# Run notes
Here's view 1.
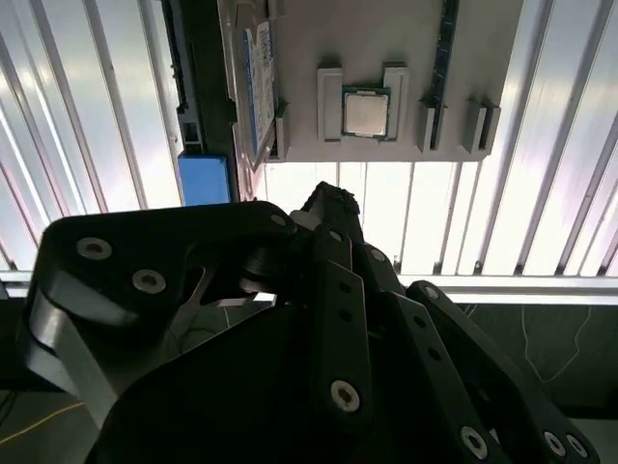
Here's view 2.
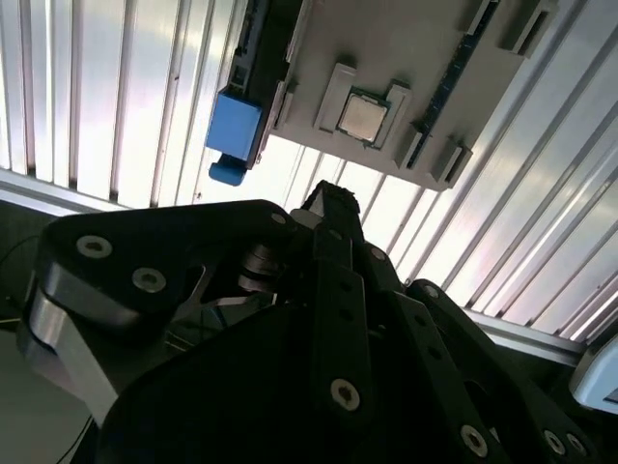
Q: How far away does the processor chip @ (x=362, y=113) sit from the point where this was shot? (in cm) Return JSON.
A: {"estimate_cm": 31.1}
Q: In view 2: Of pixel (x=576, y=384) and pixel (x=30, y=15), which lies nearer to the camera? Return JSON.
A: {"estimate": "pixel (x=30, y=15)"}
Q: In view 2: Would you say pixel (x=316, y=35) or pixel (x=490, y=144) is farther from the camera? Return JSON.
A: {"estimate": "pixel (x=490, y=144)"}
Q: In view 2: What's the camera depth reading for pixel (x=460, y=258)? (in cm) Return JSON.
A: {"estimate_cm": 40.2}
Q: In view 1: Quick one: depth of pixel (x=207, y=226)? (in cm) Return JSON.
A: {"estimate_cm": 9.8}
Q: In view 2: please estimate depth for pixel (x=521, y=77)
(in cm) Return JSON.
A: {"estimate_cm": 30.8}
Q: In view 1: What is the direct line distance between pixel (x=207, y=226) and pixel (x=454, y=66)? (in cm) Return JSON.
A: {"estimate_cm": 24.8}
